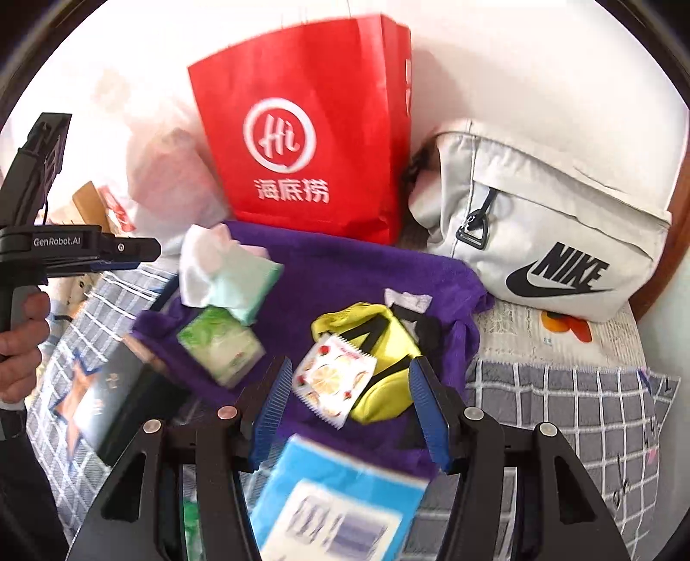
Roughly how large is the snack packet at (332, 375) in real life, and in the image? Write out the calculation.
Physical span ≈ 6.4 cm
Opposite edges: (311, 410), (351, 344)
Span in the image = √((351 - 311)² + (410 - 344)²) = 77 px
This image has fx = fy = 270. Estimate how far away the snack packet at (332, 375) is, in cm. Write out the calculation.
Distance from the camera = focal length · physical span / span in the image = 270 · 6.4 / 77 = 22.4 cm
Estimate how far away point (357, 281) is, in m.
0.292
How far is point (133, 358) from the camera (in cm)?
17.7
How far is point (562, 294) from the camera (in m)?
0.219
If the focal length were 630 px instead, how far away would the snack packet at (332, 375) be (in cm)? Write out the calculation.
Distance from the camera = focal length · physical span / span in the image = 630 · 6.4 / 77 = 52.4 cm
